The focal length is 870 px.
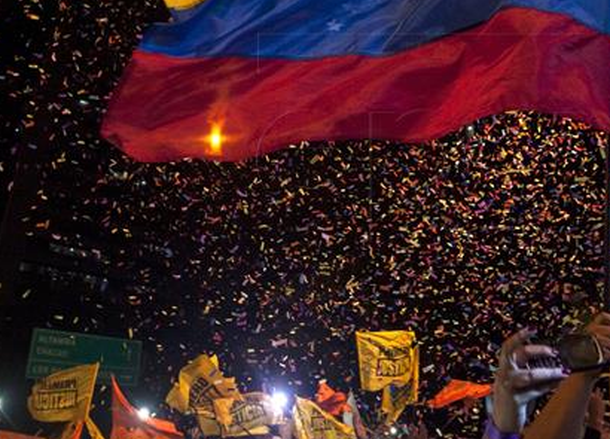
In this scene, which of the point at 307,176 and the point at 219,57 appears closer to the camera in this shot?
the point at 219,57

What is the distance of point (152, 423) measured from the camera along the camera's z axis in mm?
15179

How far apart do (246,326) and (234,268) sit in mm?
3022

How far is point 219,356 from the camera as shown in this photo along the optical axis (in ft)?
153

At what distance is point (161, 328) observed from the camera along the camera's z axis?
48.2 metres

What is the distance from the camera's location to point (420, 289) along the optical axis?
24.3 m

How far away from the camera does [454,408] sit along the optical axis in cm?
2192

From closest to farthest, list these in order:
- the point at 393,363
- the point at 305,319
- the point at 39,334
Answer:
1. the point at 393,363
2. the point at 39,334
3. the point at 305,319

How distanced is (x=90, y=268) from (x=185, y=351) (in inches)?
290

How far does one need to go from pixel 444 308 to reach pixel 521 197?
10572mm

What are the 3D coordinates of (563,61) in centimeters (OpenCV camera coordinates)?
(138, -84, 450)

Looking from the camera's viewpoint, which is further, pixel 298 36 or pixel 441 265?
pixel 441 265

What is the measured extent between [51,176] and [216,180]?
2288 centimetres

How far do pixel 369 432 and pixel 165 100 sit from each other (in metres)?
15.3

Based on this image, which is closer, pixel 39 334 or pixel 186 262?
pixel 39 334

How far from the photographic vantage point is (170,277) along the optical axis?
50.0m

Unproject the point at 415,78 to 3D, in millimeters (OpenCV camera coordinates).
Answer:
(656, -840, 5109)

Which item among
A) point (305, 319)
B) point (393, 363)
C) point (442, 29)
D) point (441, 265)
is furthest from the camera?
point (305, 319)

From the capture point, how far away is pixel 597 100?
14.3 feet

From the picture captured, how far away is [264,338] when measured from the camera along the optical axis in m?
46.0

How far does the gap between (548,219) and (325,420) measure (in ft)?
22.6

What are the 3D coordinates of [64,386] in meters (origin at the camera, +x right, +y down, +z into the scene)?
(-3.63, 2.52, 14.28)

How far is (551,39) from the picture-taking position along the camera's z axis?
181 inches
